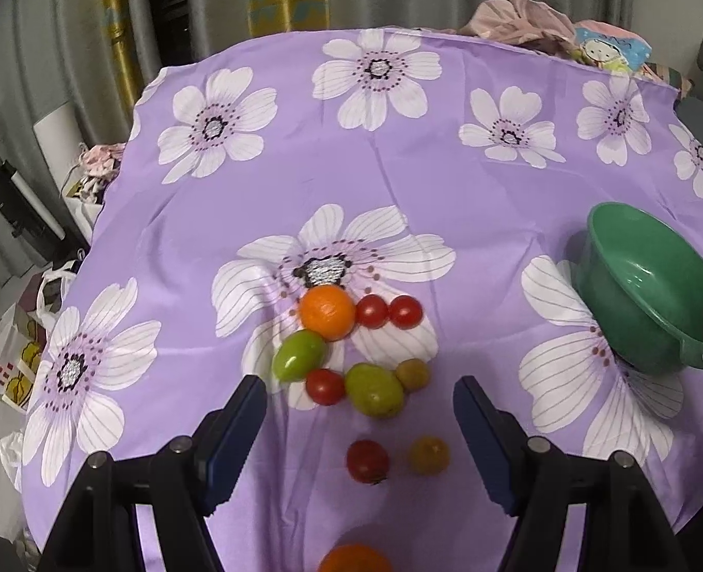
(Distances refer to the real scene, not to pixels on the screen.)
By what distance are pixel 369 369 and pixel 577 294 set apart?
21.4 centimetres

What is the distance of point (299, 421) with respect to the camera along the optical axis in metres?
0.210

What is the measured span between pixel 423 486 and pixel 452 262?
7.81 inches

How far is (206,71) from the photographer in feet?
1.563

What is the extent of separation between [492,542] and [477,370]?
0.134 metres

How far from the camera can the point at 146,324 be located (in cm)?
27.8

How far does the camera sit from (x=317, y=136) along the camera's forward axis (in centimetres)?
53.8

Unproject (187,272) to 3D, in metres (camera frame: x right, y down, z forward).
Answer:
(-0.185, -0.017, 0.323)

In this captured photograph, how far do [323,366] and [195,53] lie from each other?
116.3cm

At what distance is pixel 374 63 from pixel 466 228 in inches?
16.24

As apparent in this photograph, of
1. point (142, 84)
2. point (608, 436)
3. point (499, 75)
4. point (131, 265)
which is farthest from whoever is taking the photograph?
point (142, 84)

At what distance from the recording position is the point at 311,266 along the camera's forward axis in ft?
0.931

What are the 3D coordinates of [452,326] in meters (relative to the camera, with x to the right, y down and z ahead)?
(0.086, 0.034, 0.259)

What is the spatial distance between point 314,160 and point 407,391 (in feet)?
1.316

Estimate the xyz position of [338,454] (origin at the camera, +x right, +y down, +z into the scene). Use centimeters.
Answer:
(-1.0, 11.4, 19.2)

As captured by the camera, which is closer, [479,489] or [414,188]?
[479,489]

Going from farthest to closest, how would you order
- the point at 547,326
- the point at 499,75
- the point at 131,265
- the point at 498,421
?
1. the point at 499,75
2. the point at 131,265
3. the point at 547,326
4. the point at 498,421

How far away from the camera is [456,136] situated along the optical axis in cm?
52.8

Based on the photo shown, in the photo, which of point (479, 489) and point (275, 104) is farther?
point (275, 104)

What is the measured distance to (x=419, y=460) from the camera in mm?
175

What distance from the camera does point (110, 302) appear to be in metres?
0.297

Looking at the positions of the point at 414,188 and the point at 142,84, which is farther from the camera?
the point at 142,84

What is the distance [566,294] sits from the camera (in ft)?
0.767
